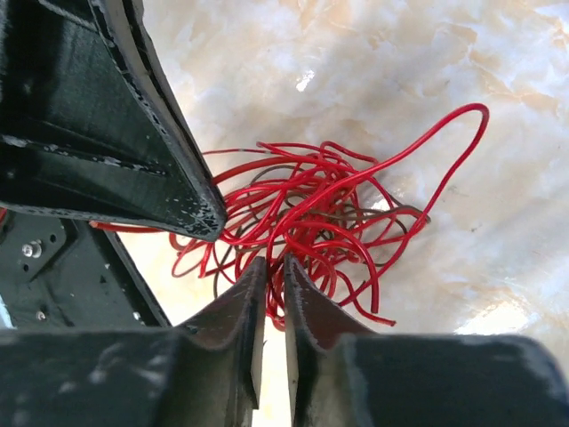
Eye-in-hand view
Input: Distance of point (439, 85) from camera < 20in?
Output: Yep.
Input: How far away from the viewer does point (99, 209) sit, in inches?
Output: 4.9in.
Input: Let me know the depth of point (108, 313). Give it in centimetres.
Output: 26.0cm.
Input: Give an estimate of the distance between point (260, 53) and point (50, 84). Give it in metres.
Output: 0.140m.
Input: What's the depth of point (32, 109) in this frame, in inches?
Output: 4.2in.
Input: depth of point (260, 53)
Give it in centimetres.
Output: 21.5cm.
